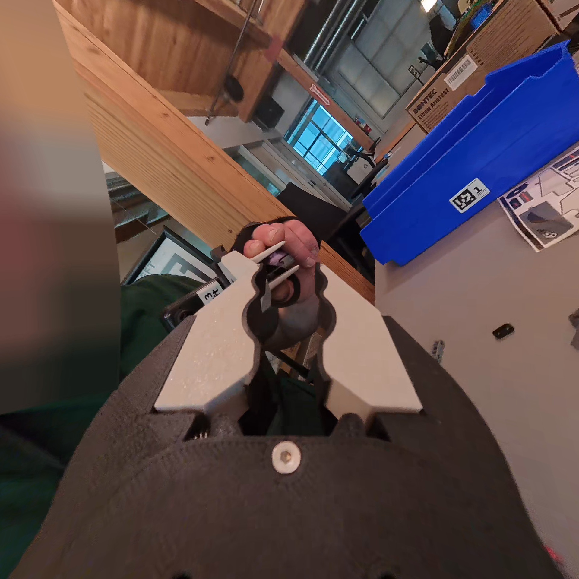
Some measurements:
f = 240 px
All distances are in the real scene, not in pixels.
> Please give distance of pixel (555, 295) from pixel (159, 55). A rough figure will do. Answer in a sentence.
The 3D distance between pixel (555, 295) and pixel (159, 55) comes to 430 centimetres.
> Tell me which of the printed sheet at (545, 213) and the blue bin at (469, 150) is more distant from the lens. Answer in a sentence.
Between the printed sheet at (545, 213) and the blue bin at (469, 150), the one lying at greater depth is the blue bin.
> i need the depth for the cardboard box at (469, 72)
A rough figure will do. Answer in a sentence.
The cardboard box at (469, 72) appears at a camera distance of 60 centimetres.
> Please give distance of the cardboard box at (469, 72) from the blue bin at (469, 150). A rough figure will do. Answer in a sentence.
The vector from the cardboard box at (469, 72) to the blue bin at (469, 150) has a length of 51 centimetres.
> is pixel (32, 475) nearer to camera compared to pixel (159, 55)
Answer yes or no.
yes
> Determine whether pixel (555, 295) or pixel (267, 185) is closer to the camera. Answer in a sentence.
From the camera's viewpoint, the closer of pixel (555, 295) and pixel (267, 185) is pixel (555, 295).
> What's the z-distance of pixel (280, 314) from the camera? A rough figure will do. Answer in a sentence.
The z-distance from the camera to pixel (280, 314) is 38 centimetres.
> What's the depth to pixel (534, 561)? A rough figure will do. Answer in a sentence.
In this image, the depth of pixel (534, 561) is roughly 4 centimetres.
